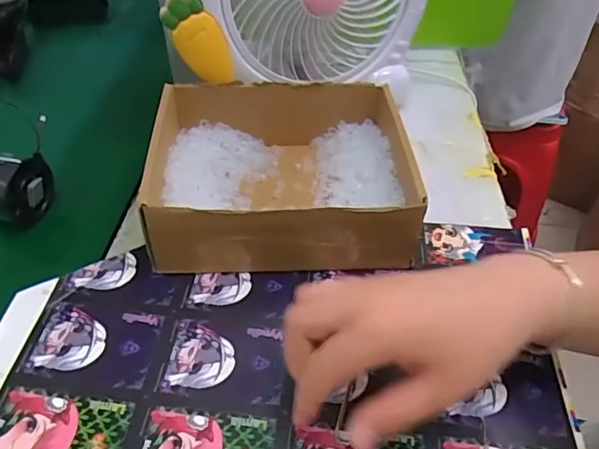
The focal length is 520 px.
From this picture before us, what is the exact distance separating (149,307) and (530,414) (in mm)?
272

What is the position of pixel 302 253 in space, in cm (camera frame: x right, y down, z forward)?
(0.2, 2.3, 39.7)

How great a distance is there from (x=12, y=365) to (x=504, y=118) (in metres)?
0.91

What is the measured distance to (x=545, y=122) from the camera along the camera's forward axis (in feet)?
3.25

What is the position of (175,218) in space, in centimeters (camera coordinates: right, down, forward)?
(-8.7, -0.4, 36.1)

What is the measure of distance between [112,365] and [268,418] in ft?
0.37

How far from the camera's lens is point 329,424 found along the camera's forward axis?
324 mm

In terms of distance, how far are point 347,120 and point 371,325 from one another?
0.28m

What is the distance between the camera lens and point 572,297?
28.7 centimetres

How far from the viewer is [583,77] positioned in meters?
1.22

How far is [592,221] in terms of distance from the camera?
1549 mm

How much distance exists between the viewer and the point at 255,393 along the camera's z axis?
0.34 meters

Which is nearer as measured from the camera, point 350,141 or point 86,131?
point 350,141

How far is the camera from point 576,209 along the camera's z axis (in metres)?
1.56

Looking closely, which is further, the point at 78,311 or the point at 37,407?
the point at 78,311

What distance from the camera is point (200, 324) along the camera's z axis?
37.5 centimetres

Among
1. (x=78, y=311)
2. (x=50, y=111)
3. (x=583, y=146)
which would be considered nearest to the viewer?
(x=78, y=311)

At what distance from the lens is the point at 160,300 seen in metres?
0.39

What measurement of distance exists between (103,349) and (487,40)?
1319 mm

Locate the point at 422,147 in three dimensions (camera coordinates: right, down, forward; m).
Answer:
(0.125, -0.078, 0.524)

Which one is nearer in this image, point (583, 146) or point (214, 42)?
point (214, 42)

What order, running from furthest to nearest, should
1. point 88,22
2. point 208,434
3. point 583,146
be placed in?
point 583,146
point 88,22
point 208,434

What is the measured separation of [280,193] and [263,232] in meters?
0.10
